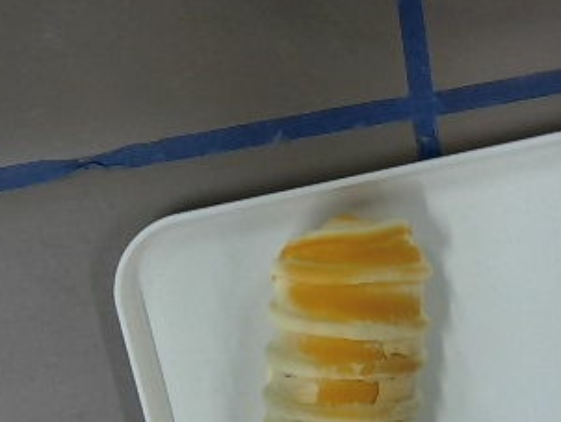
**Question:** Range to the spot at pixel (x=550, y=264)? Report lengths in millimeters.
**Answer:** 379 mm

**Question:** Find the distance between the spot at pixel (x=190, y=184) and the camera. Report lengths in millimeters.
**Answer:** 376 mm

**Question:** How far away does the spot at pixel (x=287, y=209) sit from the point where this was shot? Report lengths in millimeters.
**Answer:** 375 mm

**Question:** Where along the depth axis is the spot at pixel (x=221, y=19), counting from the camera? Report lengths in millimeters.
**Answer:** 367 mm

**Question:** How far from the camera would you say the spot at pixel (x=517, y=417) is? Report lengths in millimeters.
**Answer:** 388 mm

